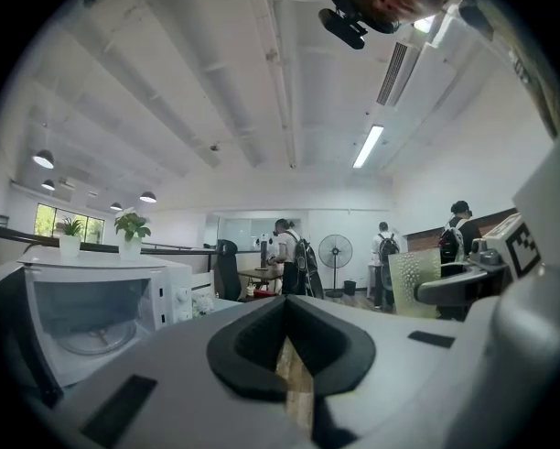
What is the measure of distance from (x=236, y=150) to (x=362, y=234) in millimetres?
4094

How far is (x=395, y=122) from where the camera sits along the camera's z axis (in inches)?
73.00

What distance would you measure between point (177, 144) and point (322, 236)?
4.602 metres

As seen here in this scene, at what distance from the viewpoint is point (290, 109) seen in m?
1.999

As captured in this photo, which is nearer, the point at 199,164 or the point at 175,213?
the point at 199,164

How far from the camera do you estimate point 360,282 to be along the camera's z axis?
10.120 ft

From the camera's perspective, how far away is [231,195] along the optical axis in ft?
13.686

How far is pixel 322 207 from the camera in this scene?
360.7cm

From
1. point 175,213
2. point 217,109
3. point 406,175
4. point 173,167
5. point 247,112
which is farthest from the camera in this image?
point 175,213

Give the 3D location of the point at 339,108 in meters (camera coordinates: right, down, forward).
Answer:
(1.044, -2.080, 1.930)

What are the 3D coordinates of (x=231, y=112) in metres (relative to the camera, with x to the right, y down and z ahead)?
(-0.982, -2.268, 2.274)

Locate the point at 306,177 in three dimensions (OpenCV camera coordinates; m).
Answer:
(0.750, -1.366, 3.838)

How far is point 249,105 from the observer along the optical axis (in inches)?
85.04

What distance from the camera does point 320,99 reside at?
1.821 metres

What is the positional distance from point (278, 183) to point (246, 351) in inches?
161.44

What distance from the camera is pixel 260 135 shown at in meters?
2.917

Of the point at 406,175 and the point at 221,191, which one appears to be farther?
the point at 221,191

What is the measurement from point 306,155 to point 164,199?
17.875ft

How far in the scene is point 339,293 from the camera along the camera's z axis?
9.663 ft

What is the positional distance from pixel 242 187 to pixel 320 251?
115.69 inches

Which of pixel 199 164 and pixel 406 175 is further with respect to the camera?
pixel 199 164

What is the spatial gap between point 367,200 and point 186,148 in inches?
205.66

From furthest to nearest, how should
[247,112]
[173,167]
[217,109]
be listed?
1. [173,167]
2. [247,112]
3. [217,109]
